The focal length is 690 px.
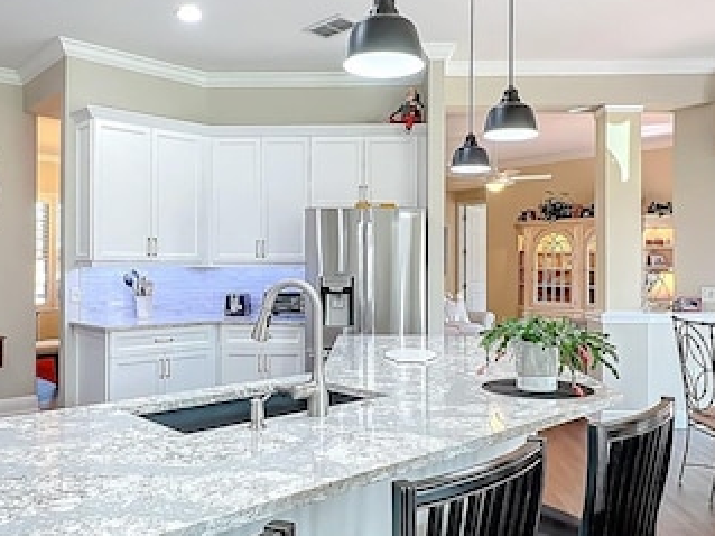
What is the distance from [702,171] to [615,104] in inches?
35.3

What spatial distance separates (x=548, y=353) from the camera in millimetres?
2304

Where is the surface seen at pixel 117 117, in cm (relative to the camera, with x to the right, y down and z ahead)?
(-180, -113, 518)

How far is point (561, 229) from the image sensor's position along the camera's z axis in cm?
978

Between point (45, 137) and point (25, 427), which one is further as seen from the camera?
point (45, 137)

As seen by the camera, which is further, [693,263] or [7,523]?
[693,263]

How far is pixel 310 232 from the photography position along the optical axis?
539 centimetres

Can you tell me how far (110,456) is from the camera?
155 cm

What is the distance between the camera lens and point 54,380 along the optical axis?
7113 mm

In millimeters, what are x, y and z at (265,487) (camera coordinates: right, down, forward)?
(-183, 434, 1366)

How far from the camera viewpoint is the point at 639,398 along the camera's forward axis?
222 inches

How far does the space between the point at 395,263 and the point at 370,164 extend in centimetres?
90

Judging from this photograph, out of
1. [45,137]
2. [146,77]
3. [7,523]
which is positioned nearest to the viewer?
[7,523]

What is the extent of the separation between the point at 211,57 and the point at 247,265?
1.70 meters

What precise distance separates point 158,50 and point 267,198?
4.64 ft

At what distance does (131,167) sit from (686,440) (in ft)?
15.1

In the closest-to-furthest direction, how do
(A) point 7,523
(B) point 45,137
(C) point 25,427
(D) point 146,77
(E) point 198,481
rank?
(A) point 7,523
(E) point 198,481
(C) point 25,427
(D) point 146,77
(B) point 45,137

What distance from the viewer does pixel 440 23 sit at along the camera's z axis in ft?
15.4

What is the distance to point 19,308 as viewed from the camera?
6.05m

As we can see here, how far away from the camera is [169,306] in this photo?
231 inches

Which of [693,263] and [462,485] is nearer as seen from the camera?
[462,485]

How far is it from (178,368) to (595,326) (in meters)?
3.48

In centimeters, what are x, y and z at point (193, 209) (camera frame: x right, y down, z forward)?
(-136, -48, 570)
